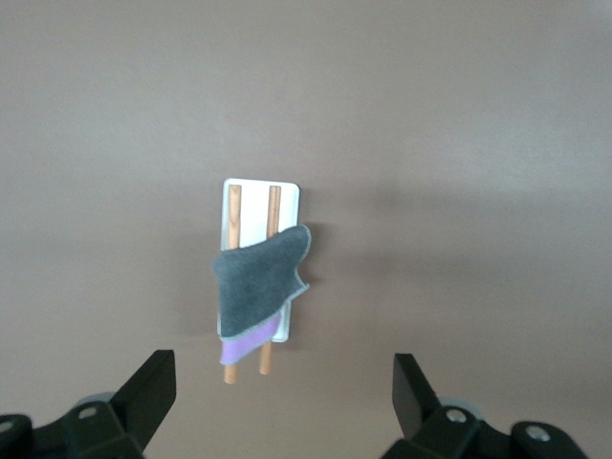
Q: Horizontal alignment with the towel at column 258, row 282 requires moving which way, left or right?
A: Left
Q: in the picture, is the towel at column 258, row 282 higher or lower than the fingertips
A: Higher
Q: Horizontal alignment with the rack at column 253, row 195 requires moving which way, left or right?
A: Left
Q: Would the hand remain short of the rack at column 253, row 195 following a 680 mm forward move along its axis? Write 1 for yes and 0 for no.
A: 0
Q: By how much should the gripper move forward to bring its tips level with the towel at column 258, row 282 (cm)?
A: 27.0 cm
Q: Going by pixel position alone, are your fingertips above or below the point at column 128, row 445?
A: Above
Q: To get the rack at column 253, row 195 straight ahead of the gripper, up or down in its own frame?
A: Up
